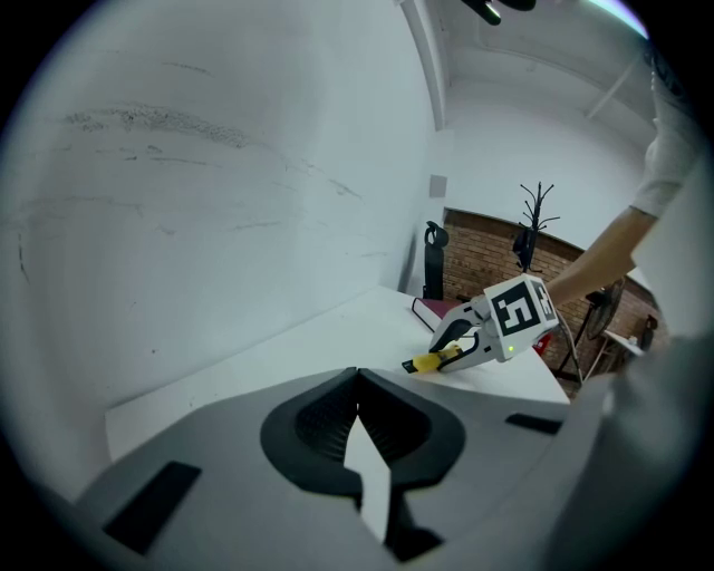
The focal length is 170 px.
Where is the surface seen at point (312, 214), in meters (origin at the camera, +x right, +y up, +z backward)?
(-0.079, 0.129, -0.289)

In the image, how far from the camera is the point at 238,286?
0.667 feet

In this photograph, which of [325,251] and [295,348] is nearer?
[295,348]

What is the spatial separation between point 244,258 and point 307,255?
12.3 cm

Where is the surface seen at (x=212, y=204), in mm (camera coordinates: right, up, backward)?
(-162, 91, -144)

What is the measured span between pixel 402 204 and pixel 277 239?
2.279 ft

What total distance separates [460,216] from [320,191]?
1829 millimetres

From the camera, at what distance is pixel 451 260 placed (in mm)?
1699

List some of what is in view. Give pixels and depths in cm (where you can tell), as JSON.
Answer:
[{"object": "branched black coat stand", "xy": [536, 218]}, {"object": "brick wall", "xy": [491, 240], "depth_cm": 146.8}]

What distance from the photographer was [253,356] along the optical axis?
224 millimetres

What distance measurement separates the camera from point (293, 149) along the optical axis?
20.7 cm

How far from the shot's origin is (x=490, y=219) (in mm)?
1426

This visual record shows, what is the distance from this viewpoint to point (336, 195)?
12.88 inches

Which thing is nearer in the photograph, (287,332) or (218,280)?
(218,280)

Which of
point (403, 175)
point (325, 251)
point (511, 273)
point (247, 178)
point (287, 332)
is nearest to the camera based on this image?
point (247, 178)

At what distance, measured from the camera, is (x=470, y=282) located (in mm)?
1643

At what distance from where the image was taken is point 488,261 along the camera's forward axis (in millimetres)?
1523

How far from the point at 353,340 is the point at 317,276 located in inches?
6.00
